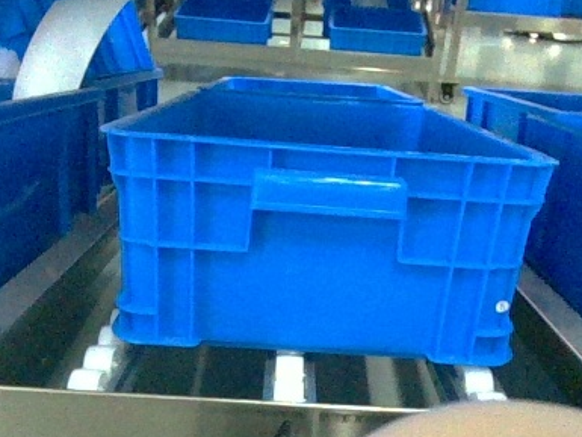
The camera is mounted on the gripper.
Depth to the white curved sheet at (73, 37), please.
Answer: Close to 743 millimeters.
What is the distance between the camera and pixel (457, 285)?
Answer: I'd say 440 millimeters.
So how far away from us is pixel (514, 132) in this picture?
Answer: Roughly 923 millimeters.
